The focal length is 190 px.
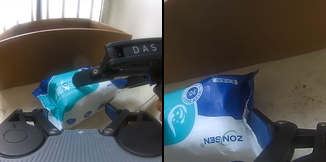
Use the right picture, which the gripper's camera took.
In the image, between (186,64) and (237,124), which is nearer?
(237,124)

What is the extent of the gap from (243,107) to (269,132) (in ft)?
0.12

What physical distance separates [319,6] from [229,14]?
2.92 inches

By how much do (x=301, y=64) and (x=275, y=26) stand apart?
0.161 ft

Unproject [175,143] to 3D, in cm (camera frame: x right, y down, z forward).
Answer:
(-4.3, 4.1, 11.3)

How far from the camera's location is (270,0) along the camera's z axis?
0.14 m

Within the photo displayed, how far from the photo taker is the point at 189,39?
183 mm

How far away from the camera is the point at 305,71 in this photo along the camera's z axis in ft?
0.58

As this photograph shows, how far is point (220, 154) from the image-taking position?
10.5 centimetres

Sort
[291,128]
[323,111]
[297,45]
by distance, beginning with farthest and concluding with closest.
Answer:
[297,45], [323,111], [291,128]

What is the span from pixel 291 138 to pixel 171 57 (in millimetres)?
178

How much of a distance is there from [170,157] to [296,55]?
0.15 metres

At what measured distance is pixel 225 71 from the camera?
232mm

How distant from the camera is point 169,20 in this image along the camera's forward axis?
0.526 feet

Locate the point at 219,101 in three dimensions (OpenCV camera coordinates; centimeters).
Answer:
(-1.5, 1.2, 11.8)

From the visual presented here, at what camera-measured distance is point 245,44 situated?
18.3cm

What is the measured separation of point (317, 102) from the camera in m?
0.16

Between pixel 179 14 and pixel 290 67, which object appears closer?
pixel 179 14

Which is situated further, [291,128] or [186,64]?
[186,64]

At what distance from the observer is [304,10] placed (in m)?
0.14

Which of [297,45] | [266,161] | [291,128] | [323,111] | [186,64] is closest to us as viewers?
[266,161]

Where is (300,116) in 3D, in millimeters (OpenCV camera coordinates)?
(49, 30, 159)

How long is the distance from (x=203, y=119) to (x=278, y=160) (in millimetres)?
61
